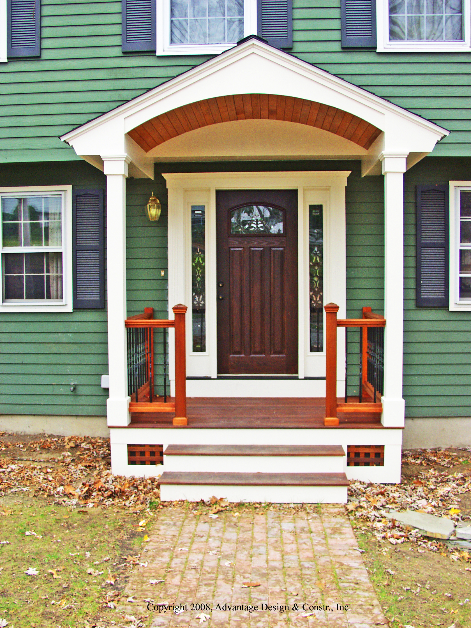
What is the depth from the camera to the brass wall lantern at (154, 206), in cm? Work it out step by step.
Edges: (152, 192), (152, 220)
True size parallel to the image plane ≈ 30.2 cm
Size in pixels = 220 - 192 = 28 px
Focal length ≈ 490 px
Distance from the camera = focal length * true size / size in pixels = 490 * 30.2 / 28 = 528.5 cm
